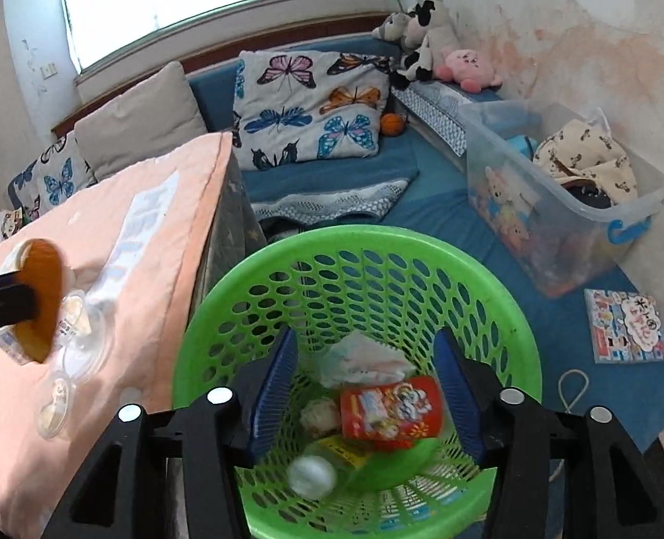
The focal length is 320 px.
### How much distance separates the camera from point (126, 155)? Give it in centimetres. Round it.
103 cm.

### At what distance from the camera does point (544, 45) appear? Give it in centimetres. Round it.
53 cm.

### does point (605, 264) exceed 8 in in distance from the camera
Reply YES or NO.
YES.

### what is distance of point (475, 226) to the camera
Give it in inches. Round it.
27 in.

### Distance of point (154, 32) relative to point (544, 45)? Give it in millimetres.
2037 mm.

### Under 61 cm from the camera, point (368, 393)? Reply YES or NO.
YES.

